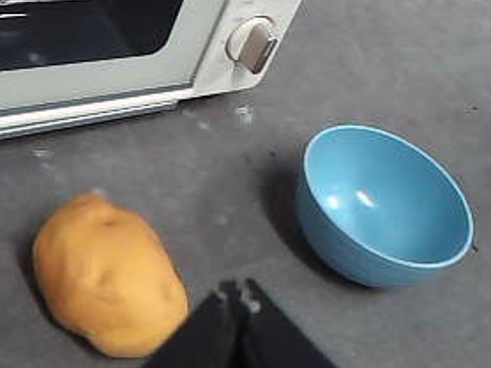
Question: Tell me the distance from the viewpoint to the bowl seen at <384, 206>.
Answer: roughly 0.56 metres

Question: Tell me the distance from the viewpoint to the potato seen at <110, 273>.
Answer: roughly 0.40 metres

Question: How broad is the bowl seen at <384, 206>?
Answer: roughly 0.12 metres

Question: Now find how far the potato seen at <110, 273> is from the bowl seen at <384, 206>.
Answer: roughly 0.23 metres

